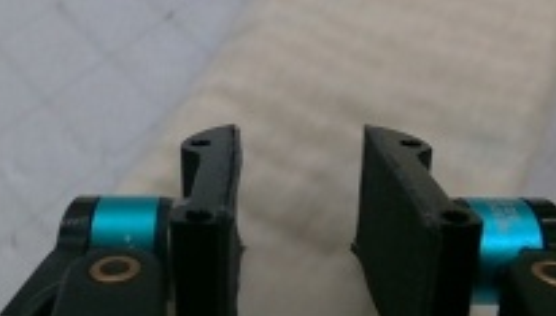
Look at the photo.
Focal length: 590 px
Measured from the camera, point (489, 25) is 16.2 centimetres away.
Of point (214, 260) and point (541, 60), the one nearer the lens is point (214, 260).
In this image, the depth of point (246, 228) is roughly 11.3 centimetres.
